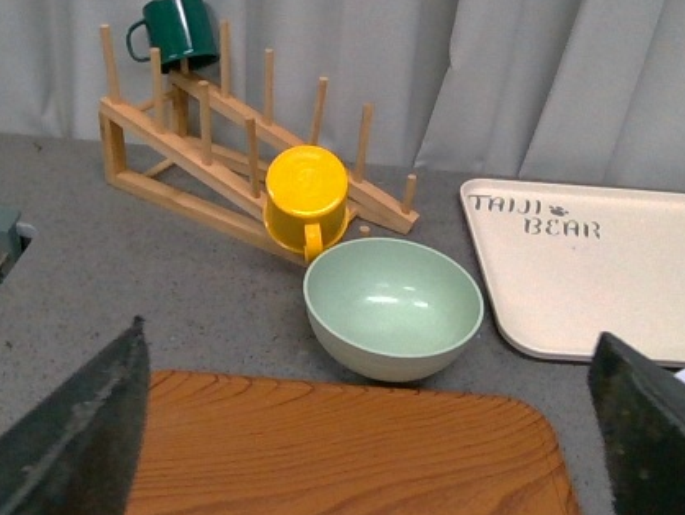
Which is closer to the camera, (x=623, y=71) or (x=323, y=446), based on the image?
(x=323, y=446)

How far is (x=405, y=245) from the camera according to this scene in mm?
559

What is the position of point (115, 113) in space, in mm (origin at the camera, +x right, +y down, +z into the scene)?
(-225, -142, 629)

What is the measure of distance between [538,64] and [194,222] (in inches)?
16.52

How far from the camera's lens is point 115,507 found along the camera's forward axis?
0.09 meters

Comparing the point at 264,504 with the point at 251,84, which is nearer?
the point at 264,504

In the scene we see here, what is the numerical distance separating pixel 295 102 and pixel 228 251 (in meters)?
0.22

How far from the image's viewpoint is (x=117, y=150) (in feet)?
2.21

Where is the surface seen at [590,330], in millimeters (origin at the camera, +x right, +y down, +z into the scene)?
(213, 62, 578)

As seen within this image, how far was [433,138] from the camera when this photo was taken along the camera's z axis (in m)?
0.77

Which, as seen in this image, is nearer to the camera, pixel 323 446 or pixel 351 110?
pixel 323 446

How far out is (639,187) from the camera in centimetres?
80.5

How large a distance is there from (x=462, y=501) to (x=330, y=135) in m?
0.46

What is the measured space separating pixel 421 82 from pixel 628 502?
694 mm

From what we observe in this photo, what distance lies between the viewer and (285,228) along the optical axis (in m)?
0.55

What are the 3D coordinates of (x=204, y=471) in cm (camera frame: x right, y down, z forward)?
(-8.8, 13.5, 41.3)

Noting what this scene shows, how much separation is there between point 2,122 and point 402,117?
483mm

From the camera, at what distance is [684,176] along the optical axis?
0.79m

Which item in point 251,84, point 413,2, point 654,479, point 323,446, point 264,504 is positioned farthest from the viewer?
point 251,84

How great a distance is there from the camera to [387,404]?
1.550ft

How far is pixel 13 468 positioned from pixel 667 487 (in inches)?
3.01

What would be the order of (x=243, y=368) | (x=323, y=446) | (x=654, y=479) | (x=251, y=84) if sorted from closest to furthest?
(x=654, y=479) < (x=323, y=446) < (x=243, y=368) < (x=251, y=84)

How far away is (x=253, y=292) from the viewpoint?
1.890 ft
